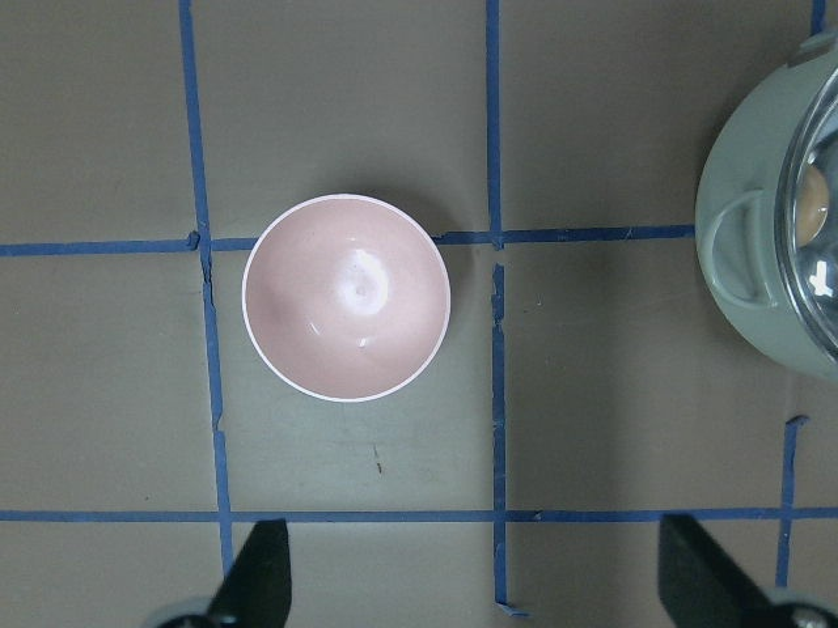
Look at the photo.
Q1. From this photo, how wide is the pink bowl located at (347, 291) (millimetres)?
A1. 146

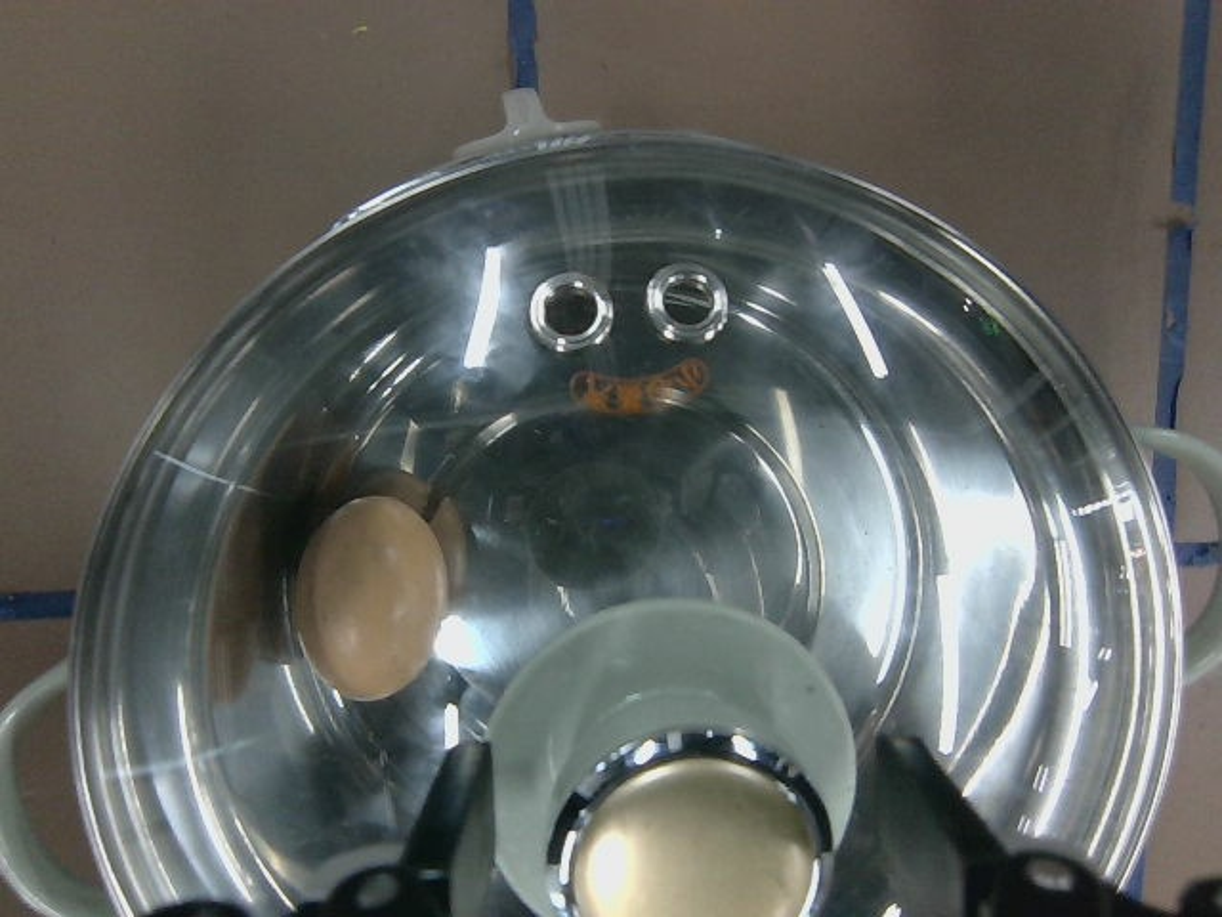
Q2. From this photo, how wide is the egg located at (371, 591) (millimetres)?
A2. 42

